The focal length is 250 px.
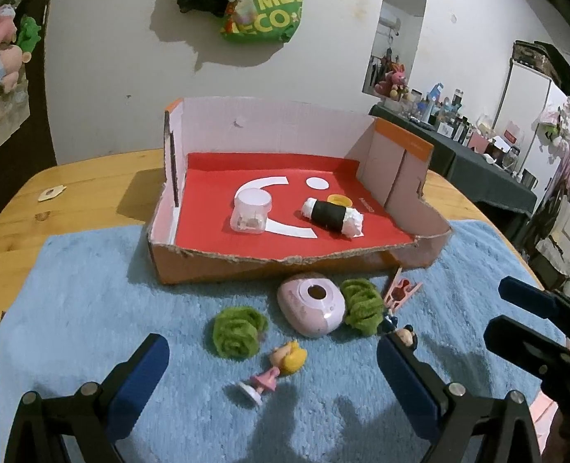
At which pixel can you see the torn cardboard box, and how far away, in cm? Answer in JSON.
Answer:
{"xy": [230, 266], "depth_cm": 16.8}

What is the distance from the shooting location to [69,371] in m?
0.10

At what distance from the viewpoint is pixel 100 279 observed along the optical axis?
0.566 feet

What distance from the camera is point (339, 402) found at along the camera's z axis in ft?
0.44

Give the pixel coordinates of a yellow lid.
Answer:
(339, 199)

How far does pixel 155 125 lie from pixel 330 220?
49.01 inches

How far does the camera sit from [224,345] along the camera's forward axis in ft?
0.47

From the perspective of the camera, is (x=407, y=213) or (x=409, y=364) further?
(x=407, y=213)

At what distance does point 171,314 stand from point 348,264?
0.467 ft

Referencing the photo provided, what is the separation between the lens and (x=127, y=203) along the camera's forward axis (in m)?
0.27

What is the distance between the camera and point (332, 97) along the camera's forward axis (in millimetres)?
1243

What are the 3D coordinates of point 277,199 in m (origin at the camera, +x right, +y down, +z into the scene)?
(-0.009, -0.039, 0.306)

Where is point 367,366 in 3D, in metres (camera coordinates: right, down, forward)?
(0.062, 0.095, 0.156)

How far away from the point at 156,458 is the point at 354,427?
0.12m

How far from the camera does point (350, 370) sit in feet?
0.50

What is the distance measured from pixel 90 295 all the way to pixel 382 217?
0.33 metres

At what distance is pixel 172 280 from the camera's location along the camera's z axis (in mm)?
179

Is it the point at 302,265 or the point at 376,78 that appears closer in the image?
the point at 302,265

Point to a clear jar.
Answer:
(252, 211)

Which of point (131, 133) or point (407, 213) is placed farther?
point (131, 133)
